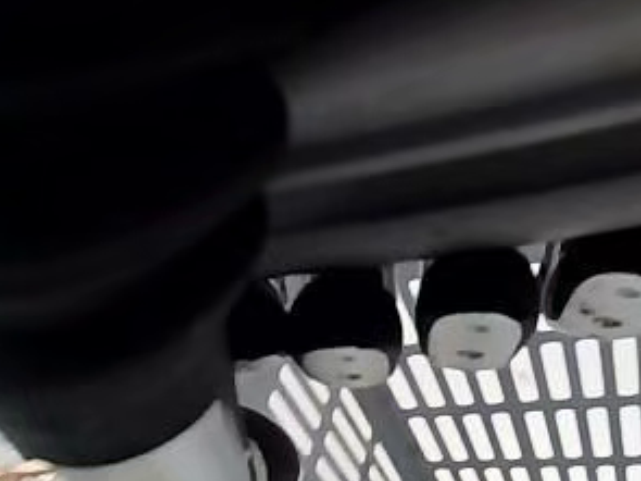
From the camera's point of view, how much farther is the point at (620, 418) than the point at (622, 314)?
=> 0.186 m.
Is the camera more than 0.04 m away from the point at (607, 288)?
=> Yes.
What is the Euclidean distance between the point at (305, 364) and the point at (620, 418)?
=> 0.226 m.
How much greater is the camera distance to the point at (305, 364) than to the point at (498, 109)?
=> 0.031 m.
